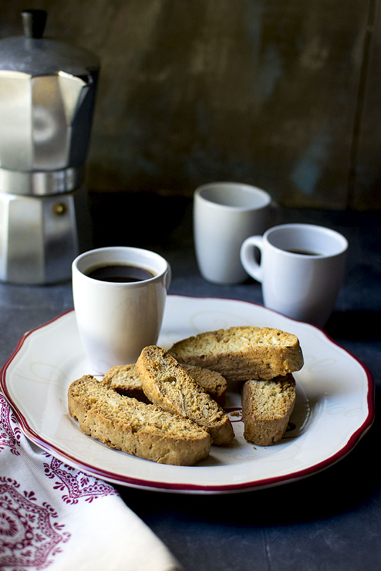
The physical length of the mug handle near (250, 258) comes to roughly 3.3 cm.
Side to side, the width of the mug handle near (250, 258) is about 1.7 cm.
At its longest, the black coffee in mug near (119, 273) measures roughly 4.6 cm.
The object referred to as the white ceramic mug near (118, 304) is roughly 8.3 cm long.
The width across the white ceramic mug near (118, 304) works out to 5.9 cm.
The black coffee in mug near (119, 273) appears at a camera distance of 64.1 cm.
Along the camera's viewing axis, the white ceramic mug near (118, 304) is 60.5 cm out.
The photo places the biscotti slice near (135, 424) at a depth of 54.0 cm.
